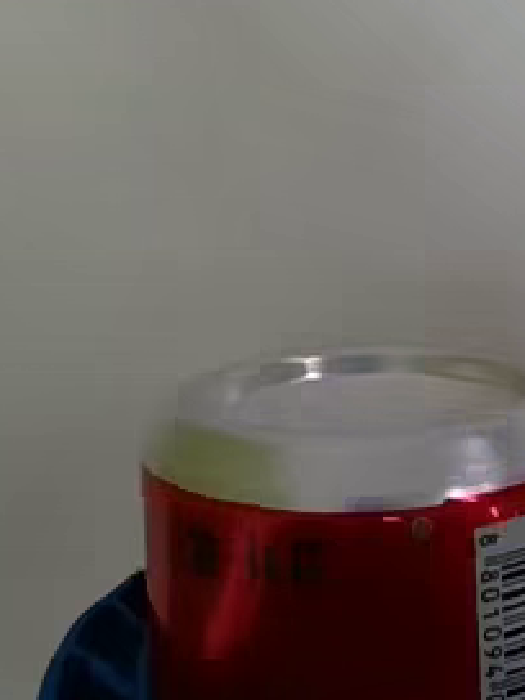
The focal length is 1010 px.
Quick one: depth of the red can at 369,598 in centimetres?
10.6 centimeters

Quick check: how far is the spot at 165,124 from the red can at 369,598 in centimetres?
9.2 centimeters

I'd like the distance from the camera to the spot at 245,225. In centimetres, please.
16.6 centimeters

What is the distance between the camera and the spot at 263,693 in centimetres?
11.2 centimeters

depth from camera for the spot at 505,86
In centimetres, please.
15.2 centimeters

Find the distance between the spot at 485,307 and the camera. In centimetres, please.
15.7 centimeters

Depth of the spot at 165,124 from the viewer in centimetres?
16.7 centimeters

